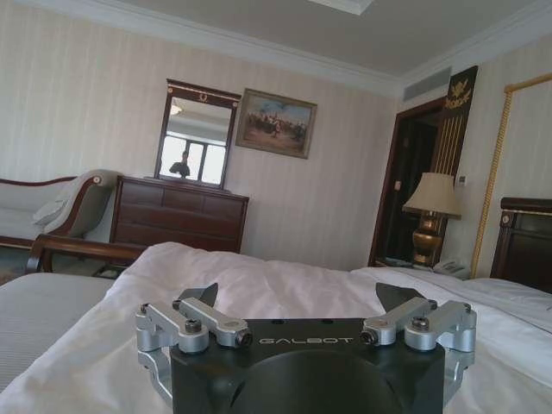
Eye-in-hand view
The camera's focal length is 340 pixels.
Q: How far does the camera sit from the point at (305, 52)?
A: 3.534 metres.
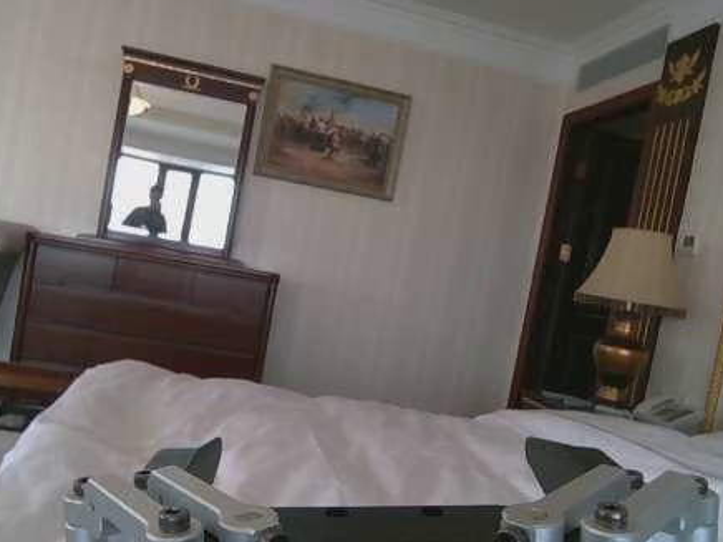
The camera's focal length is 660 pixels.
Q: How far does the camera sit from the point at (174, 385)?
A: 1.455 metres.
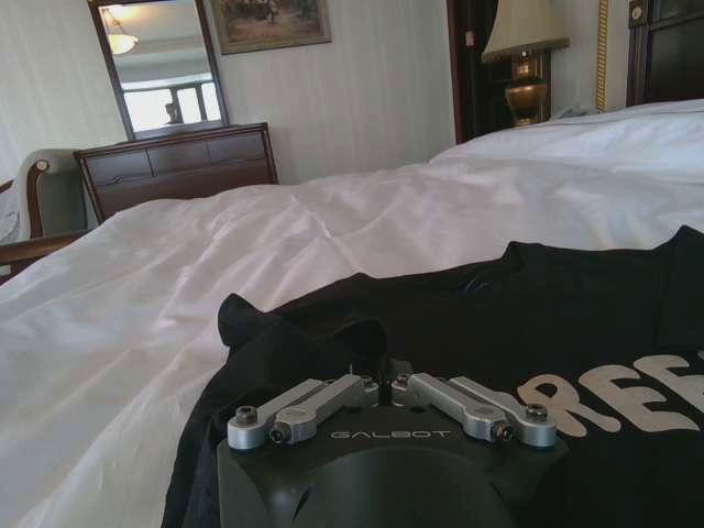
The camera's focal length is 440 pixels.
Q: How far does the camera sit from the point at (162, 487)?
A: 0.209 metres.
